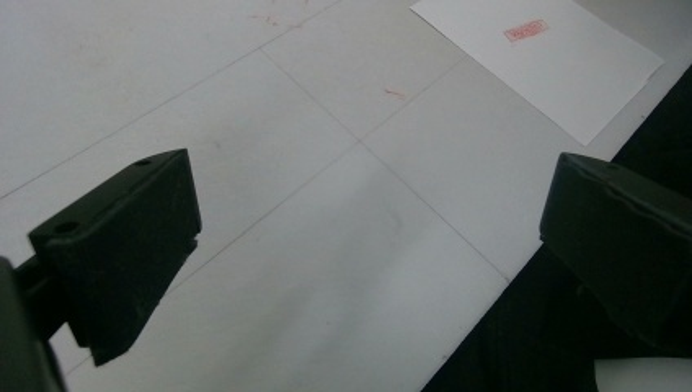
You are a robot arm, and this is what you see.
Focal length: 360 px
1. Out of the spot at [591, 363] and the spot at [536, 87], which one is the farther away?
the spot at [536, 87]
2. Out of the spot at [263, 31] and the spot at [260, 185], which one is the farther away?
the spot at [263, 31]
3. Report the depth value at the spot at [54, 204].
~17.4 cm
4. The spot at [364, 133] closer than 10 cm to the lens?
no
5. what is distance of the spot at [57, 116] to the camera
~19.4 cm
